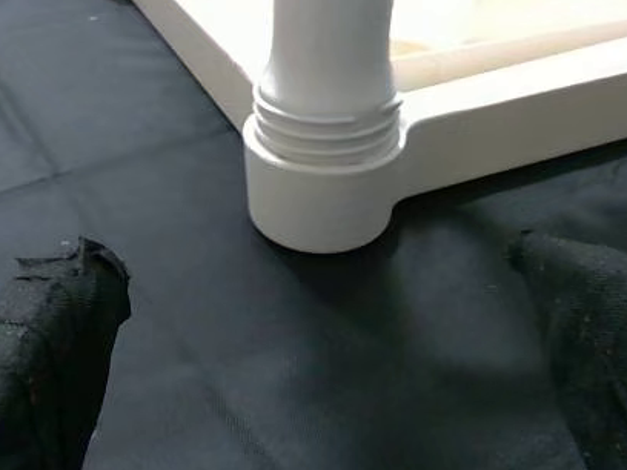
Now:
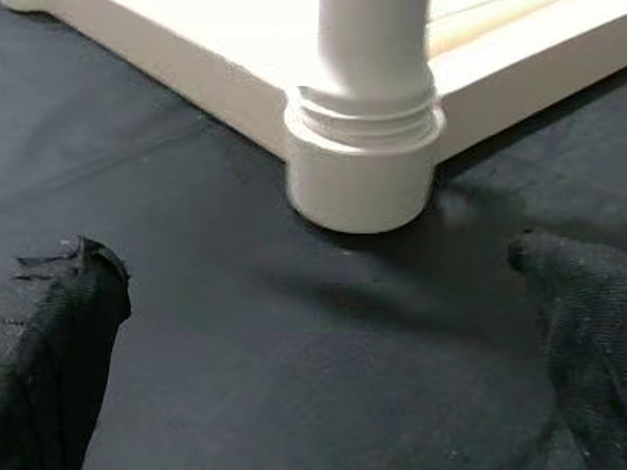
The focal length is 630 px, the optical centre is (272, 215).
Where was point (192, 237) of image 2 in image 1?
hidden
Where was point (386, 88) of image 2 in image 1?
moved
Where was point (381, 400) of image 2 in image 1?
hidden
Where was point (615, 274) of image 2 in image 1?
on the gripper
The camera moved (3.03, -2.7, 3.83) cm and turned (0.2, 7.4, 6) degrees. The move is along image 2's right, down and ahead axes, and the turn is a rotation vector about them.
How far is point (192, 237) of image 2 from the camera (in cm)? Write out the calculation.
Same point in image 1: hidden, so can't triangulate
Depth by eye ~ 20.7 cm
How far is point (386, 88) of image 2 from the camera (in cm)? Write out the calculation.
Same point in image 1: it moved, so can't triangulate
Depth by eye ~ 18.1 cm
